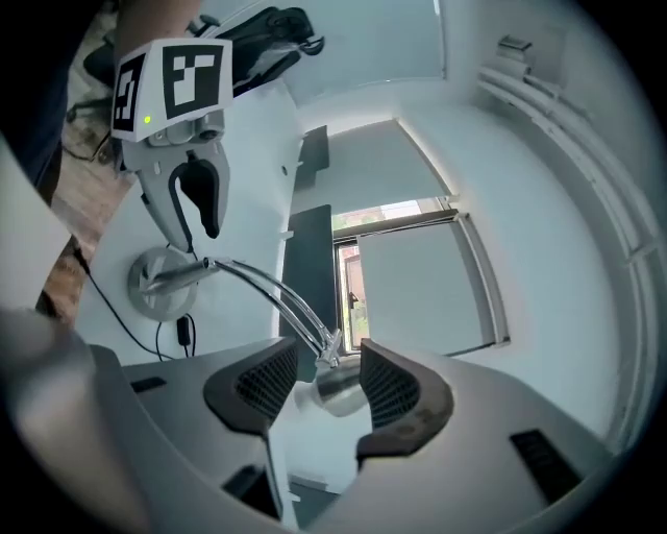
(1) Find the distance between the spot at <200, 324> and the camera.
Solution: 31.4 centimeters
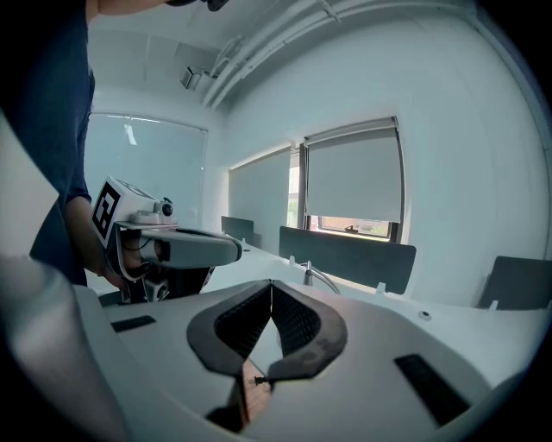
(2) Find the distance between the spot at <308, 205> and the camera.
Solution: 109.4 centimeters
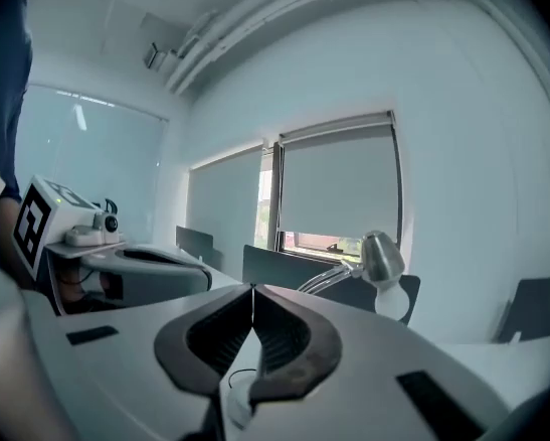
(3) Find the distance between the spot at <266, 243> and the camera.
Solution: 110.8 centimeters
